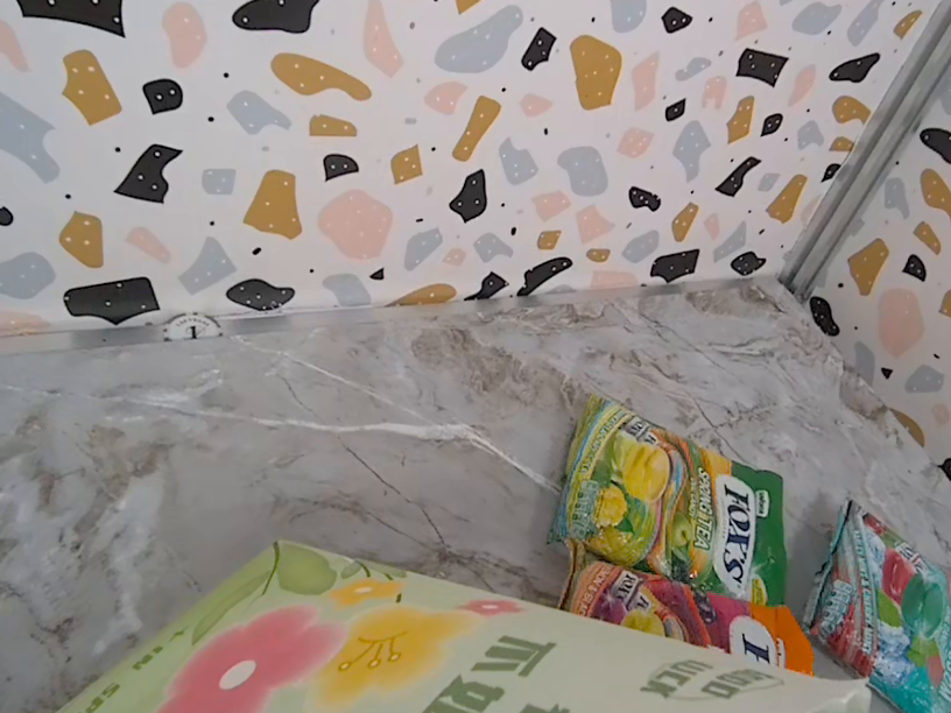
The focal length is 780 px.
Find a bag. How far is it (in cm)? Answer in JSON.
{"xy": [619, 595], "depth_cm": 45.4}
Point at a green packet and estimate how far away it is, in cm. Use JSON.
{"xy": [666, 508], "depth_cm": 51.4}
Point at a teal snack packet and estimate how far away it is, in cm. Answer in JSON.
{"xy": [899, 620], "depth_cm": 50.7}
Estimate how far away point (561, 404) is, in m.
0.598
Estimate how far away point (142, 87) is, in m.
0.450
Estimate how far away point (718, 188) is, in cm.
71.4
